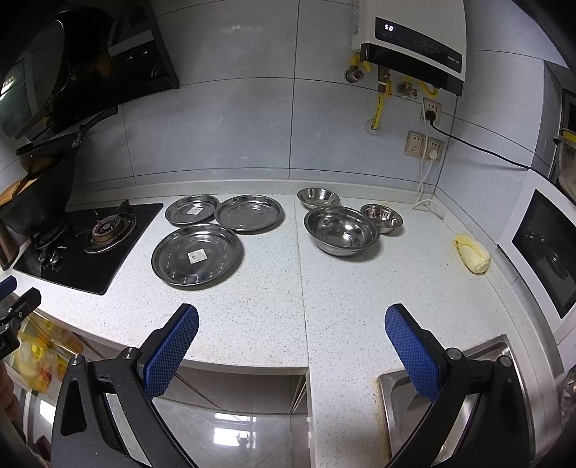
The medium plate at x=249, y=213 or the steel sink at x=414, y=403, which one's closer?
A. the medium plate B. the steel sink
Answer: B. the steel sink
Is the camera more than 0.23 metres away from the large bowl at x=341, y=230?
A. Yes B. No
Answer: A. Yes
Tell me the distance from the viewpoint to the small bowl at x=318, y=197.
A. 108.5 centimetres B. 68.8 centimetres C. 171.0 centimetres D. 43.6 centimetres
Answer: B. 68.8 centimetres
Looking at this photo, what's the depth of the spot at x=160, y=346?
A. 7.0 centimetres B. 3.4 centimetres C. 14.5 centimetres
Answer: A. 7.0 centimetres
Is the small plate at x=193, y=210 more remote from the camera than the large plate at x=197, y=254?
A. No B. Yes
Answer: B. Yes
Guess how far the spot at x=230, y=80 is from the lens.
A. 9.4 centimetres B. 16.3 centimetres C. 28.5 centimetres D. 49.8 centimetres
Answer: D. 49.8 centimetres
